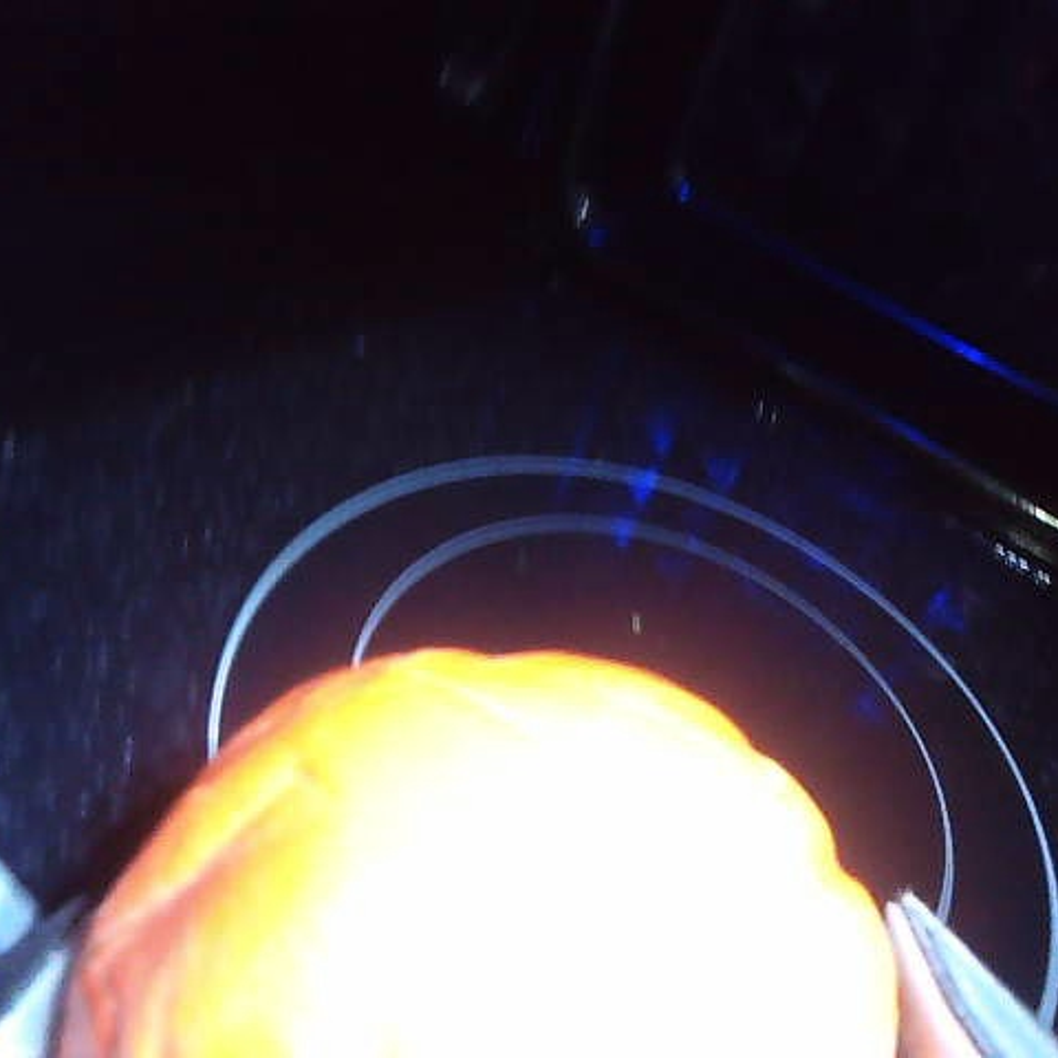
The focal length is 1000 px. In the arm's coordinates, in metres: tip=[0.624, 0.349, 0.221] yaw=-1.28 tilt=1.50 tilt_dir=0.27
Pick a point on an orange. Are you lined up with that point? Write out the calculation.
Orange: pixel (508, 838)
Where the gripper would land if lowered vertically: (494, 915)
Gap right in the picture ≈ -0.004 m
Gap up in the picture ≈ -0.008 m (measured parallel to the ground, though from here the point appears above the landing spot)
Picture right, in the arm's axes = (cos(yaw), sin(yaw)) = (cos(-1.28), sin(-1.28)) = (0.287, -0.958)
Picture up, in the arm's axes = (-sin(yaw), cos(yaw)) = (0.958, 0.287)
Move = gap right * picture right + gap up * picture up = -0.004 * (0.287, -0.958) + (-0.008) * (0.958, 0.287) = (-0.009, 0.002) m
New position = tip + move = (0.624, 0.349) + (-0.009, 0.002) = (0.615, 0.351) m
Length of the move = sqrt((-0.009)^2 + 0.002^2) = 0.009 m
Lined up (within 0.02 m)? 0.009 < 0.02, so yes
